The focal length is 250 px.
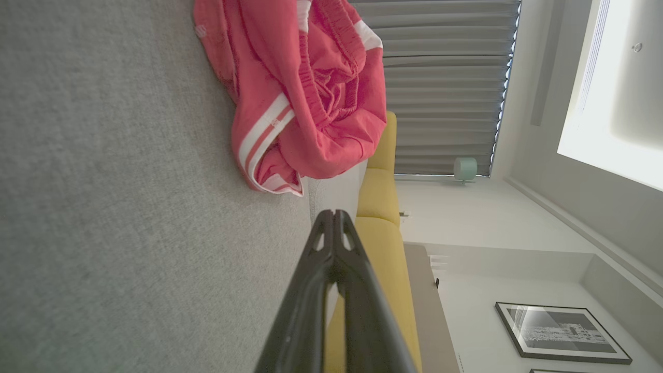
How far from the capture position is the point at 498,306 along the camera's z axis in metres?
1.703

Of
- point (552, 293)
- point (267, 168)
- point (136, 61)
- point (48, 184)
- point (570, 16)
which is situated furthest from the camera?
point (570, 16)

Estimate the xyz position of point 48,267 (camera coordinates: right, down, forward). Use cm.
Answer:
(-10.6, 2.6, 8.9)

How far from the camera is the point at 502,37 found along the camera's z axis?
2.940m

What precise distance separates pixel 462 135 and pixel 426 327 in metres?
2.923

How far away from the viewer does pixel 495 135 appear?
132.74 inches

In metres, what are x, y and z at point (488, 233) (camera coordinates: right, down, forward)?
(1.342, 0.305, 2.138)

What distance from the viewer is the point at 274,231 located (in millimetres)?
274

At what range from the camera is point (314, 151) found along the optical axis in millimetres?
183

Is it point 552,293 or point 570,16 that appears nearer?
point 552,293

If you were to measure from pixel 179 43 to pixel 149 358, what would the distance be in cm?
17.6

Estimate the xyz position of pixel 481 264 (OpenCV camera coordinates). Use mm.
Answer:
(1205, 535, 2005)

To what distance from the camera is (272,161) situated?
22.6 centimetres

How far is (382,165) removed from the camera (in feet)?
9.383

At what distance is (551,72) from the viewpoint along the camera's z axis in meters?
2.649

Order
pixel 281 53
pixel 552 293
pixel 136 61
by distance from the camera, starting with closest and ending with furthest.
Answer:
pixel 136 61 < pixel 281 53 < pixel 552 293

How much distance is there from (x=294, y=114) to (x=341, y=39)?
8.7 cm

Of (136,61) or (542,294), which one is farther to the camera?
(542,294)

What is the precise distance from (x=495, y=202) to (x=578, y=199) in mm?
700

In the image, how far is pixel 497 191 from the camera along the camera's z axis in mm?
3031

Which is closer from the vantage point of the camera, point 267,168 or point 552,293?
point 267,168

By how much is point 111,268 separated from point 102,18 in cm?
11.0

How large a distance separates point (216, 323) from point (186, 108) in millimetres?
148
